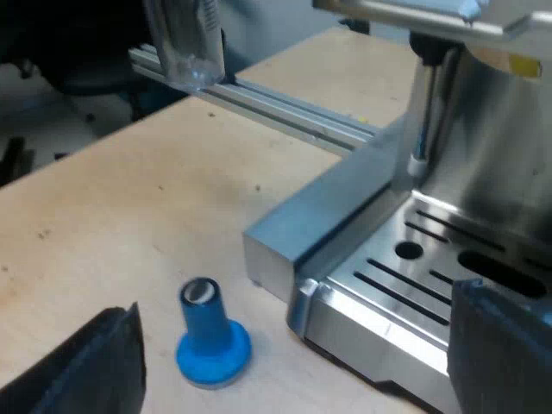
which is deeper the spot at pixel (286, 68) or the aluminium rail at (285, 108)
1. the aluminium rail at (285, 108) 2. the spot at pixel (286, 68)
2
which is deeper the metal block at (319, 216) or the spot at pixel (257, 27)
1. the spot at pixel (257, 27) 2. the metal block at (319, 216)
1
Could you work out the distance between the aluminium rail at (285, 108) and the blue tamper at (211, 332)?
1. 17 cm 2. 31 cm
2
At what distance from the camera does the machine at (492, 155) appear?
1. 35 cm 2. 15 cm 3. 23 cm
1
